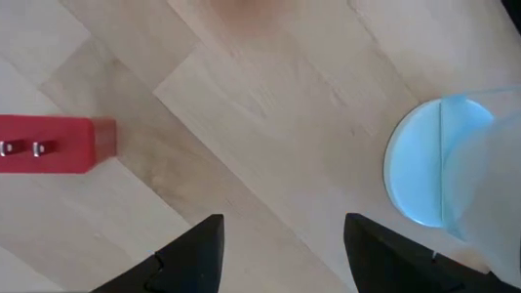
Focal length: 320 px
Along where the gripper points, the separation between its tips and the red plug @ (x=35, y=145) is 4 cm.
As shown by the wrist cam, the gripper reaches the red plug @ (x=35, y=145) in aim by moving up.
To line the gripper up with the red plug @ (x=35, y=145), it needs to move 11 cm to the left.
